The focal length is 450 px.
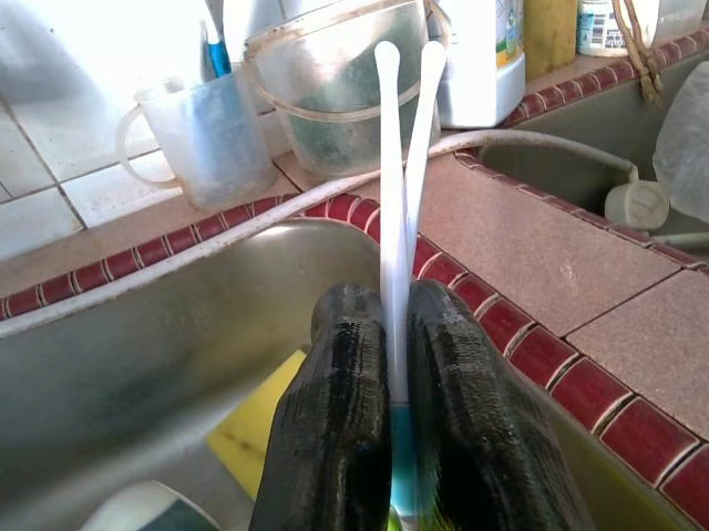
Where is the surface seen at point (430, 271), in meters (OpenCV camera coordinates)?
(0.034, 0.003, 0.203)

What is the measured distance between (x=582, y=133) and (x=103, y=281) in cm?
37.6

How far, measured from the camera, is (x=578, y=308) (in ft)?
0.531

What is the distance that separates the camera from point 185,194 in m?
0.303

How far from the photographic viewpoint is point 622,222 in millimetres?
383

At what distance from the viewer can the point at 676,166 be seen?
12.87 inches

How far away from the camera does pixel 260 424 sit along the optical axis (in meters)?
0.301

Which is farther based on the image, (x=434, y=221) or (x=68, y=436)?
(x=68, y=436)

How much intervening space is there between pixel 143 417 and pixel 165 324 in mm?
77

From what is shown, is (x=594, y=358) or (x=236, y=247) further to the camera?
(x=236, y=247)

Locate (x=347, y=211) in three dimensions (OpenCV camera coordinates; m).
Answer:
(-0.005, -0.032, 0.268)

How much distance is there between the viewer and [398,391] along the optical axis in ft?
0.267

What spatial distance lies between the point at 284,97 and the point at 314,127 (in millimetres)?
23

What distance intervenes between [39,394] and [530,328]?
0.935ft

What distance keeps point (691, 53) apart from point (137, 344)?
1.677 ft

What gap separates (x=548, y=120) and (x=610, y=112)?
2.92 inches

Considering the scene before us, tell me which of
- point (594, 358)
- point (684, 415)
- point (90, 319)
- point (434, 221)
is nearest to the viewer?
point (684, 415)

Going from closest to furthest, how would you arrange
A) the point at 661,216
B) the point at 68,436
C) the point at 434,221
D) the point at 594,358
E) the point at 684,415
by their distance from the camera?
1. the point at 684,415
2. the point at 594,358
3. the point at 434,221
4. the point at 68,436
5. the point at 661,216

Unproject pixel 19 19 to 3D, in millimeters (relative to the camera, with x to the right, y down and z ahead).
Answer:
(-200, -147, 264)

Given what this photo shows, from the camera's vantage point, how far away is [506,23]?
28.8 cm

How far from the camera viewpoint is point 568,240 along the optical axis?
19.5 centimetres

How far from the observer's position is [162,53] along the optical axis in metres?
0.299

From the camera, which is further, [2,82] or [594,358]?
[2,82]
